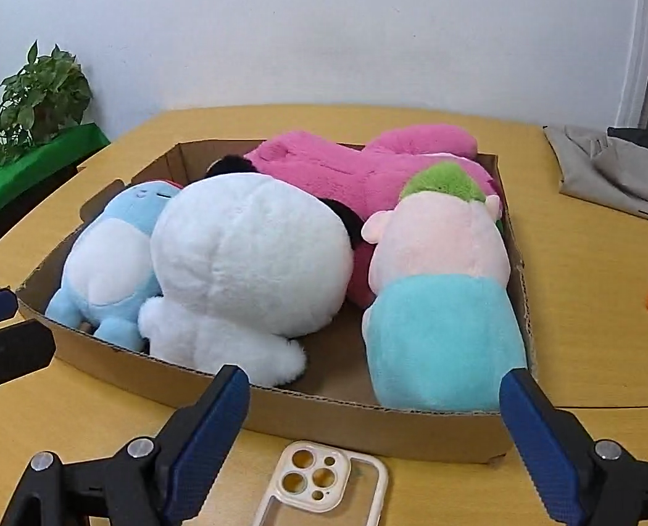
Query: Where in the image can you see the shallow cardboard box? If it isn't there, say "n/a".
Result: (345, 412)
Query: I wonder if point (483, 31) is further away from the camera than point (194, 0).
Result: no
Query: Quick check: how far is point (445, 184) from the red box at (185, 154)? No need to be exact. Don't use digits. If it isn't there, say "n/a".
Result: n/a
